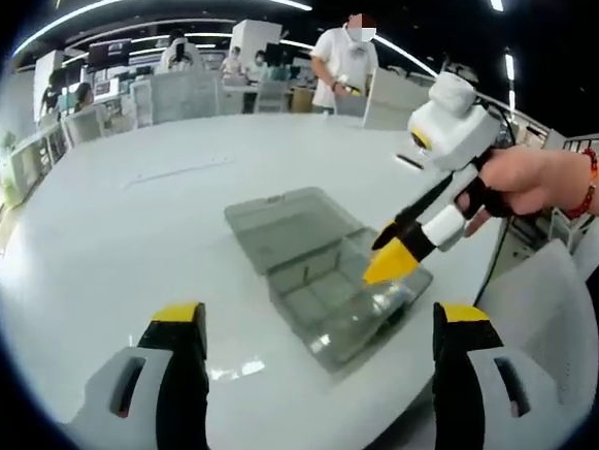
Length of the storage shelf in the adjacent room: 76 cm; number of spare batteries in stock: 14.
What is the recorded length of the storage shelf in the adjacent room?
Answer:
76 cm
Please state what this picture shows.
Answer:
The picture shows a white table bearing an open, translucent grey compartmented box, with a hand operating a yellow-tipped gripper above it and several people in the background.
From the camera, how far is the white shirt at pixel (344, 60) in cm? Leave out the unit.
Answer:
121.7
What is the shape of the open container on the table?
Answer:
The open container is rectangular.
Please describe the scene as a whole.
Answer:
The scene is an indoor workspace with a dark ceiling and bright linear lights. A large white table occupies the foreground, where a hand-held device with yellow tips is positioned over an open plastic box. Several people and chairs are visible beyond the table.
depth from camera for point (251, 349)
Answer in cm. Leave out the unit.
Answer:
18.9
